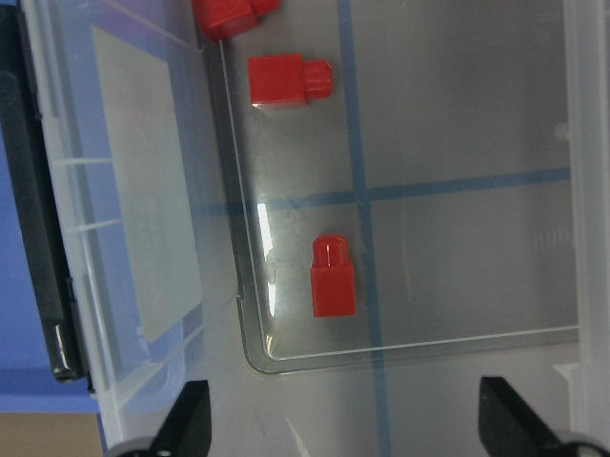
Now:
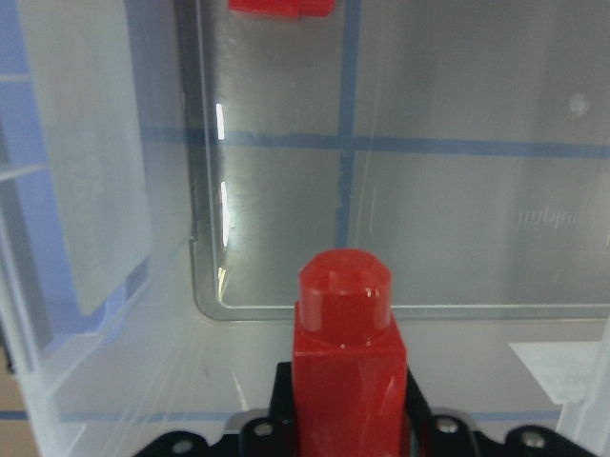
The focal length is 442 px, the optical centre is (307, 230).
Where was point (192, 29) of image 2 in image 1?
[224, 124]
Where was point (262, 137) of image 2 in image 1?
[289, 201]
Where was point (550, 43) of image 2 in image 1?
[523, 86]
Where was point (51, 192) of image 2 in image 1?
[124, 241]
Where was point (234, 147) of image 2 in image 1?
[268, 212]
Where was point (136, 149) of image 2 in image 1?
[186, 216]
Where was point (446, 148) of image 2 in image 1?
[451, 187]
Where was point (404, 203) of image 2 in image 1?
[423, 241]
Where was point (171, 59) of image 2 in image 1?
[209, 149]
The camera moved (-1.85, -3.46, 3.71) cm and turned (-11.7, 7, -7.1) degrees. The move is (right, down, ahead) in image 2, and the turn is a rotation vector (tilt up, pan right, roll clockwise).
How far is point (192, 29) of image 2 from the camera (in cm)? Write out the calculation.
In image 1: (224, 124)
Lens distortion: small
Corrected for the turn = (224, 124) rotated by (11.7, -7, 7.1) degrees = (179, 3)
Disparity in y = 3 − 29 = -26 px
Pixels from centre = 3 − 230 = -227 px
Depth = (focal length × move down − pixels from centre × move ahead) / disparity = (442 × (-3.46) − (-227) × 3.71) / (-26) = (-1529.32 − (-842.17)) / (-26) = -687.15 / (-26) = 26.4 cm
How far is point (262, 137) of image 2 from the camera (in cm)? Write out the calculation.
In image 1: (289, 201)
Lens distortion: small
Corrected for the turn = (289, 201) rotated by (11.7, -7, 7.1) degrees = (242, 101)
Disparity in y = 101 − 137 = -36 px
Pixels from centre = 101 − 230 = -129 px
Depth = (focal length × move down − pixels from centre × move ahead) / disparity = (442 × (-3.46) − (-129) × 3.71) / (-36) = (-1529.32 − (-478.59)) / (-36) = -1050.73 / (-36) = 29.2 cm
